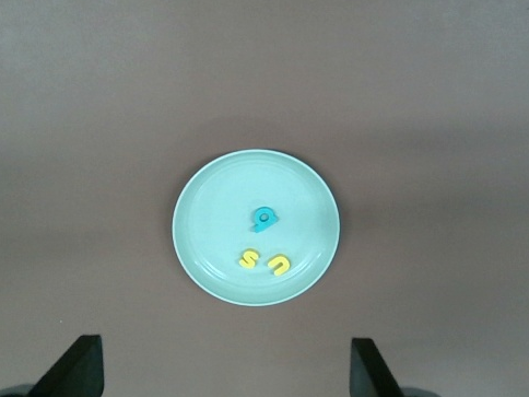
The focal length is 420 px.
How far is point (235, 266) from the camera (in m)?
0.537
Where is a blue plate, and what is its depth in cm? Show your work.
Position in the image: (259, 201)
Edge pixels: (173, 228), (339, 228)
Span in the image = 339 - 173 = 166 px
True span ~ 19.7 cm
Depth = focal length * true span / span in the image = 420 * 19.7 / 166 = 49.8 cm
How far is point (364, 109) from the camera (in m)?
0.487
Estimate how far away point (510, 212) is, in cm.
52.5
